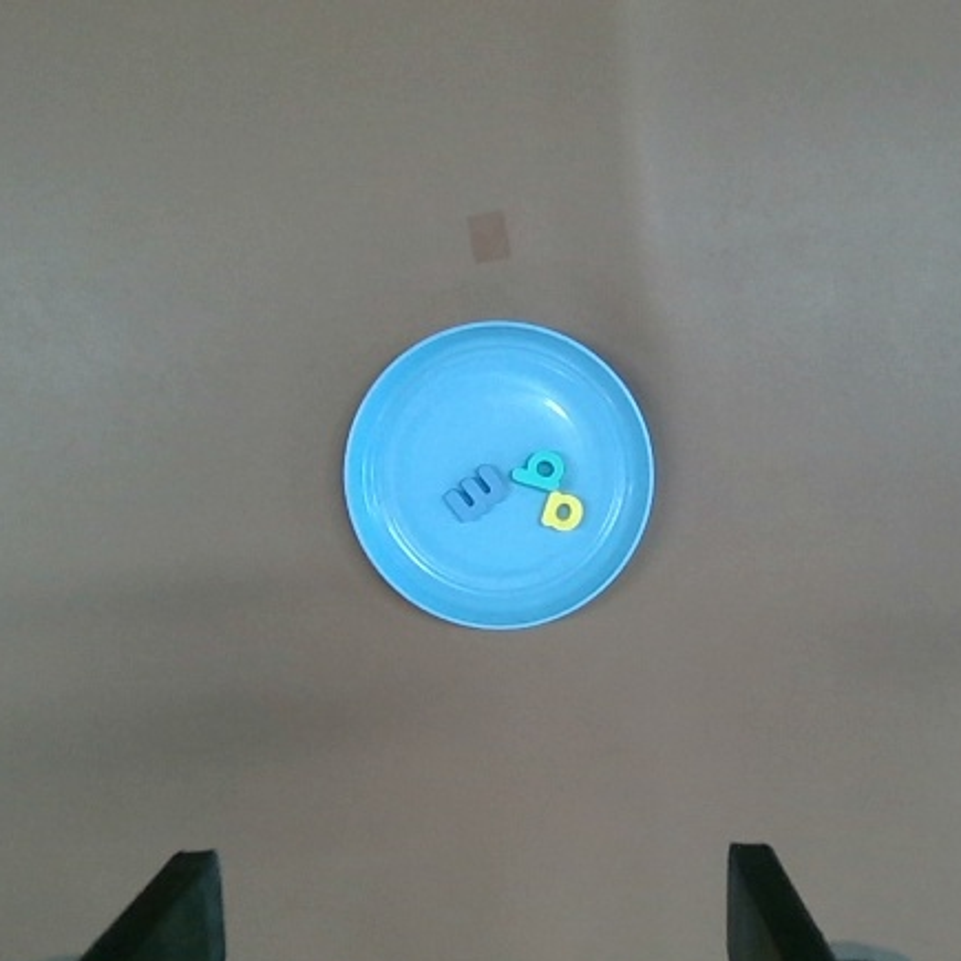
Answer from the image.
> Find a blue plate. Give the pixel, then the depth in inches.
398,420, 21.9 inches
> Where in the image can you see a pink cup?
no pink cup visible
